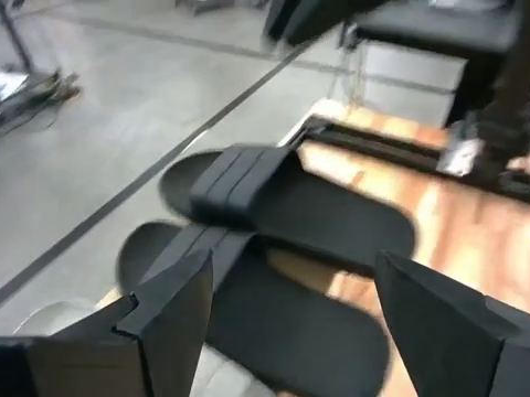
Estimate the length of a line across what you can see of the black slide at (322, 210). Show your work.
Actual span ≈ 26.9 cm
Opposite edges: (176, 163), (414, 241)
Span in pixels = √((414 - 176)² + (241 - 163)²) = 250 px
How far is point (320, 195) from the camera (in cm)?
36.0
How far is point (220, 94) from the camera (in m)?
2.696
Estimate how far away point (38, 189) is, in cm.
201.9
